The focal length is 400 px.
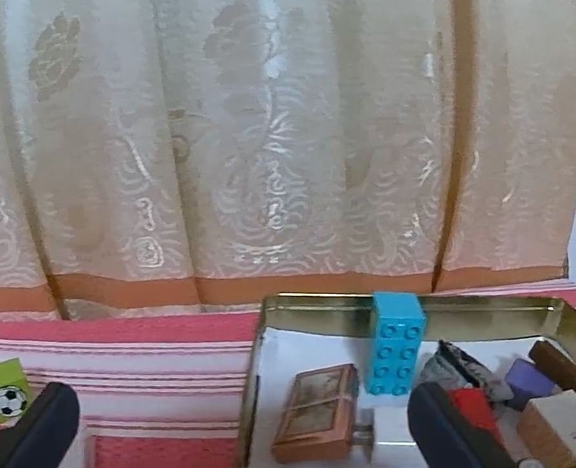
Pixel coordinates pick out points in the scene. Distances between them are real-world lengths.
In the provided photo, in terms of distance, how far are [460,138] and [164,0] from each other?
32.6cm

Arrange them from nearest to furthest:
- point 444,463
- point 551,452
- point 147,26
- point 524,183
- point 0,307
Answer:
point 444,463, point 551,452, point 147,26, point 0,307, point 524,183

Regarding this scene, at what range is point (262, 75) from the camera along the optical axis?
1.093 feet

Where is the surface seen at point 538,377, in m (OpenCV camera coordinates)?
(0.188, 0.098, 0.236)

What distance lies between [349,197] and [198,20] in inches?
9.04

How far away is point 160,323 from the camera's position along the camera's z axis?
0.358 metres

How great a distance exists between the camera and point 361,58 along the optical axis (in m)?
0.367

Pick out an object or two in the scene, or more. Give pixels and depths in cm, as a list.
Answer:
- turquoise stud brick [395,346]: 24.8 cm
- purple block [531,384]: 23.0 cm
- copper-coloured case [317,423]: 19.8 cm
- pink-and-white striped cloth [163,462]: 19.6 cm

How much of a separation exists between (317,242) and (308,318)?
0.313 feet

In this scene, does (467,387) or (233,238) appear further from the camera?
(233,238)

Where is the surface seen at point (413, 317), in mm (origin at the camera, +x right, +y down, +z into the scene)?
(82, 52, 244)

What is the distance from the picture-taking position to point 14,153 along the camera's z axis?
0.315 m

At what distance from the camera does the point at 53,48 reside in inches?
11.69

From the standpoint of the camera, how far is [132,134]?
0.314 metres

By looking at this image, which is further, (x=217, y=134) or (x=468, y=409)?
(x=217, y=134)

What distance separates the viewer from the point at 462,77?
0.368 m

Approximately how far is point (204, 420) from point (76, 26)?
0.337 metres

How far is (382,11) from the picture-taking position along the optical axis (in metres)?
0.345
